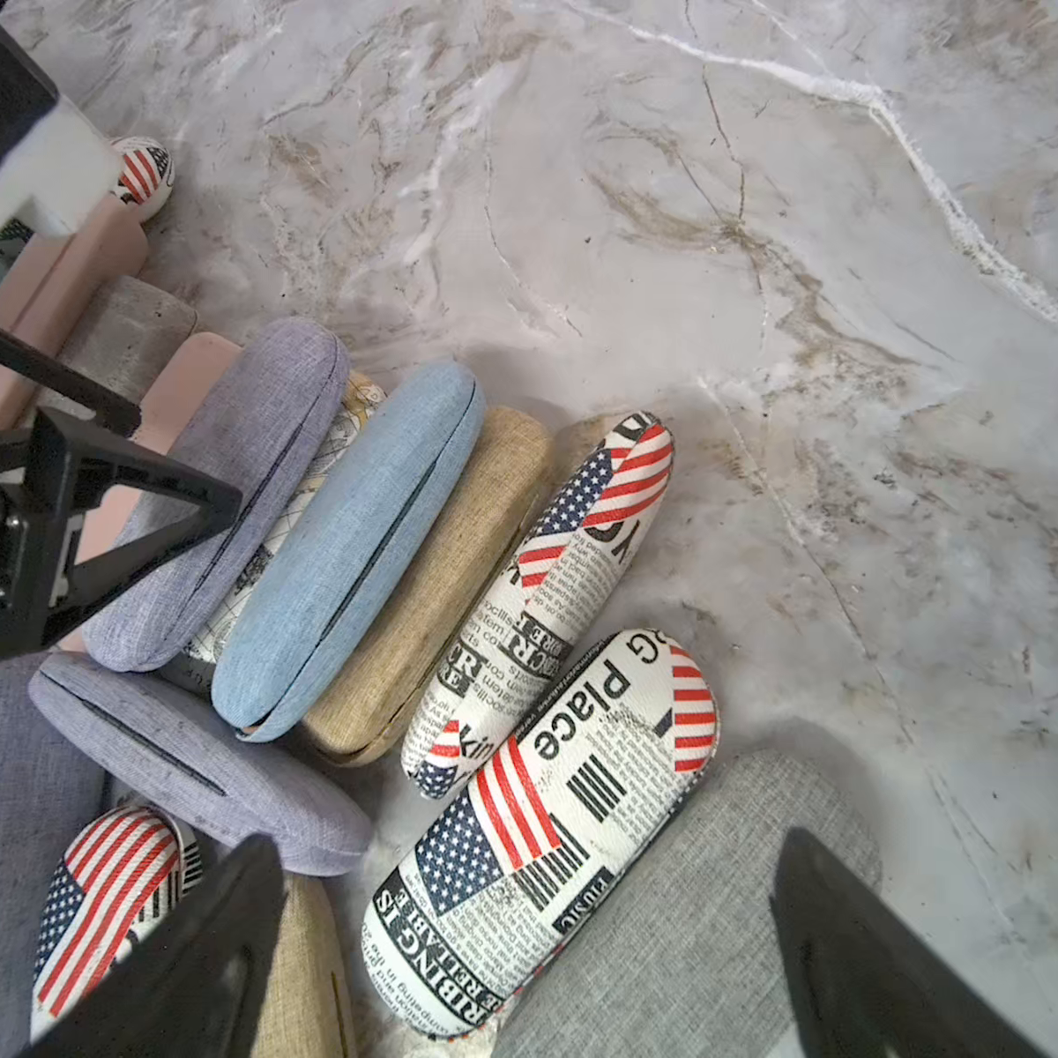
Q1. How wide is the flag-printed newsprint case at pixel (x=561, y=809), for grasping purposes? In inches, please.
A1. 2.3 in

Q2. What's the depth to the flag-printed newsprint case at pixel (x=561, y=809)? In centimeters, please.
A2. 21.2 cm

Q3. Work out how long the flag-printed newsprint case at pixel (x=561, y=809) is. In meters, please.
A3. 0.159 m

